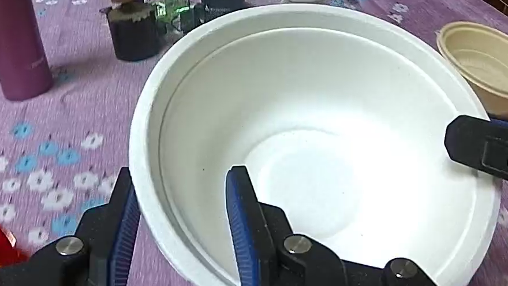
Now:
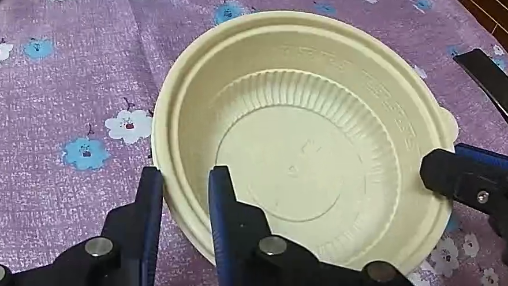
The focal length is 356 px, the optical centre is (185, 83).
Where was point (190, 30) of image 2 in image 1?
hidden
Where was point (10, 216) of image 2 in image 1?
hidden
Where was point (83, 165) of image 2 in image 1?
hidden
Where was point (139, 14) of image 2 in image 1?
hidden
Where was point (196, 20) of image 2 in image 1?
hidden
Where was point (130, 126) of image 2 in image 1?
hidden
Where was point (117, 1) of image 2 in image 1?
hidden
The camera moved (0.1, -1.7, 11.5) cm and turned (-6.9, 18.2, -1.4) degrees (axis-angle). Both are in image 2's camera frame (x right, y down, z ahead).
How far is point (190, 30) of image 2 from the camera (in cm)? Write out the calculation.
Match in image 1: hidden, so can't triangulate
Depth by eye ≈ 26.9 cm
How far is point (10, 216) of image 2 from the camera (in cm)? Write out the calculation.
Match in image 1: hidden, so can't triangulate
Depth by eye ≈ 14.6 cm
